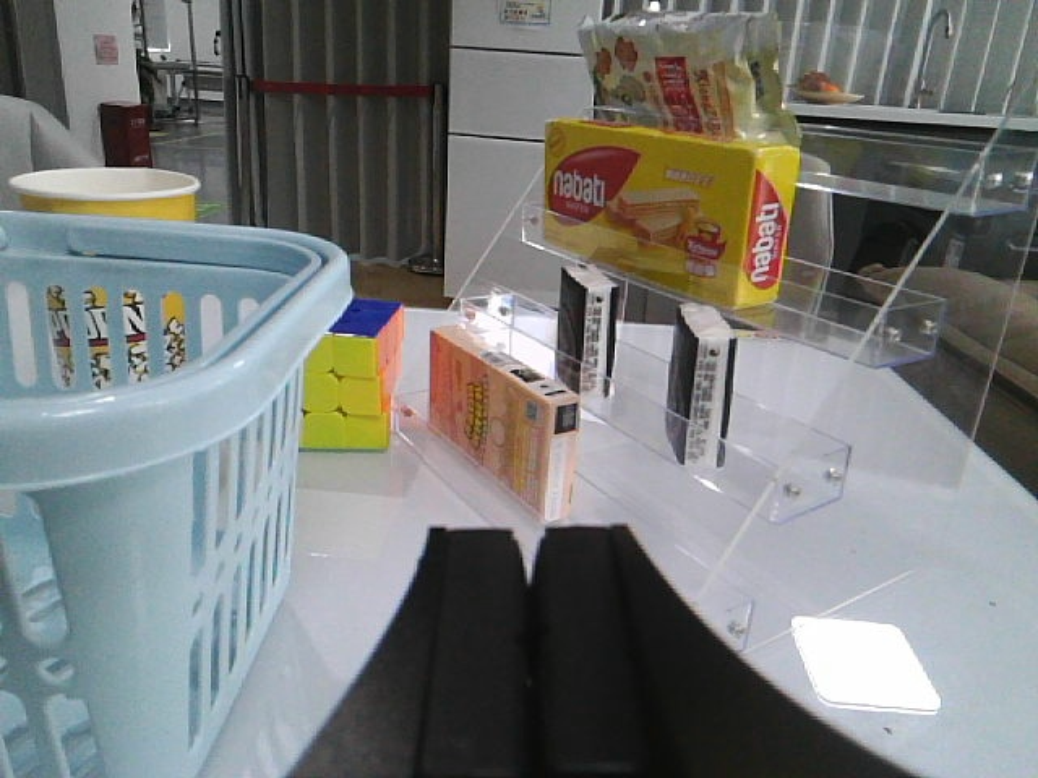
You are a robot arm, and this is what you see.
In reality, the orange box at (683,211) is 9.3 centimeters wide.
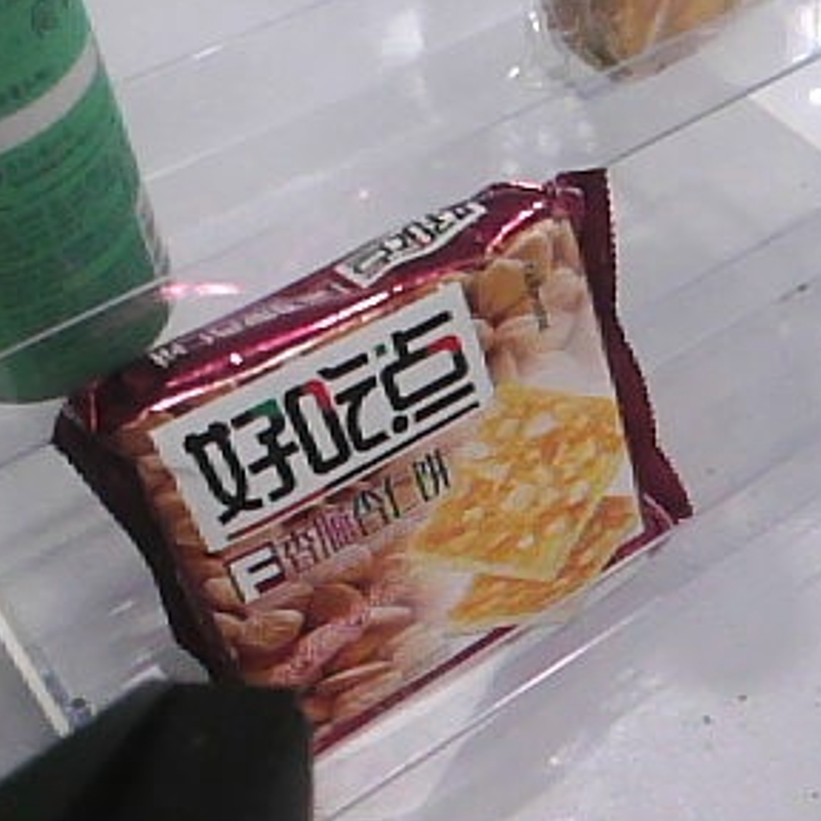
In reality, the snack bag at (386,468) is 13.4 centimeters wide.
